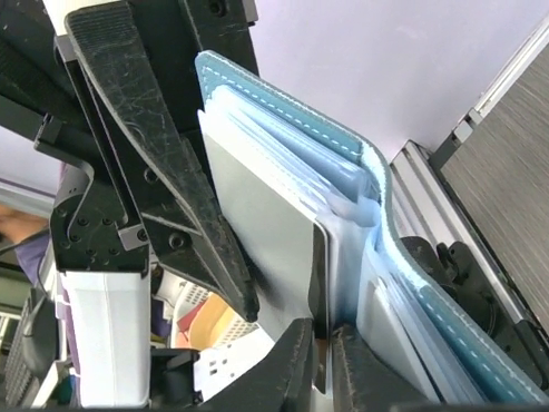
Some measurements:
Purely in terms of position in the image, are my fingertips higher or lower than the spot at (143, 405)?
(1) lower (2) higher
(2)
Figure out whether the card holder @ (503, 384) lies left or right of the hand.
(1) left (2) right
(2)
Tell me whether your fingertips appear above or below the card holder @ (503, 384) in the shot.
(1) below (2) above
(2)
